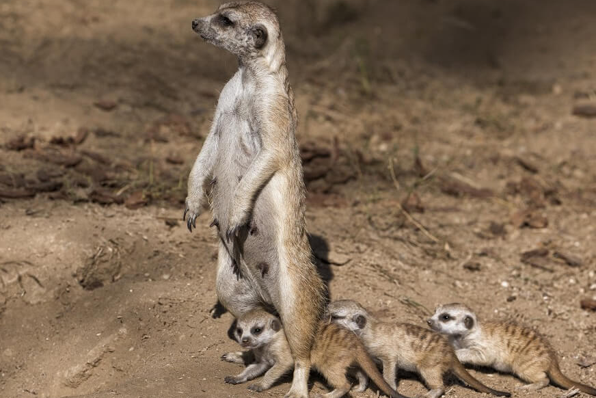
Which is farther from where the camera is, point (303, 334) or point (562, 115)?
point (562, 115)

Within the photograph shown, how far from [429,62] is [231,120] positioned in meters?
9.66

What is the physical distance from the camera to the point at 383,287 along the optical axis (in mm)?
9468

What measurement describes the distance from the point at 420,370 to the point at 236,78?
1.75 m

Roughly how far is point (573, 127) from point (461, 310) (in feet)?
22.5

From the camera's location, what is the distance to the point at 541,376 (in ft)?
26.4

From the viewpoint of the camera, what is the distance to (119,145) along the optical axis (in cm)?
1212

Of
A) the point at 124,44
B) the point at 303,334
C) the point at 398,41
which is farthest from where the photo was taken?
the point at 398,41

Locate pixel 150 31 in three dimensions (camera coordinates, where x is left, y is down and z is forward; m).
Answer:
(1.43, -1.62, 15.16)

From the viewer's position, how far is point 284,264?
747 centimetres

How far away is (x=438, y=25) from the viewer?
18.4m

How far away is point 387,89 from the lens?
15.7 metres

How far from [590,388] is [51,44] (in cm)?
735

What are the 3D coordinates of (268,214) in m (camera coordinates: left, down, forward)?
(0.14, 0.08, 7.71)

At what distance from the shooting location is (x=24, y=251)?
922 cm

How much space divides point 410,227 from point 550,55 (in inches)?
288

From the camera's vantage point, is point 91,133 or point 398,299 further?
point 91,133

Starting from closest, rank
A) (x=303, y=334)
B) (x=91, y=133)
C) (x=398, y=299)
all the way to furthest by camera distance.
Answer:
(x=303, y=334) < (x=398, y=299) < (x=91, y=133)

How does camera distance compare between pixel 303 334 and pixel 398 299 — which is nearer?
pixel 303 334

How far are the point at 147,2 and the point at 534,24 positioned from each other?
16.8 ft

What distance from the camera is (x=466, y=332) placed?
8.37 metres

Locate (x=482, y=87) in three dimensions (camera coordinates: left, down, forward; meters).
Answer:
(-1.94, -1.17, 16.50)

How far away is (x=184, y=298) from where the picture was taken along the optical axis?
29.5ft
